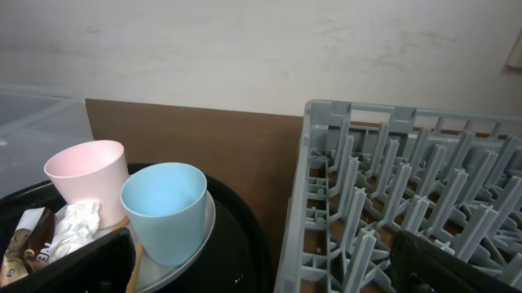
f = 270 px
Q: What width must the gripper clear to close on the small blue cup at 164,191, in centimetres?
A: roughly 6.7 cm
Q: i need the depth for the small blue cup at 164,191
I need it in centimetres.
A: roughly 27.8 cm
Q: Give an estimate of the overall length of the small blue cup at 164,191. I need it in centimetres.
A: roughly 9.4 cm
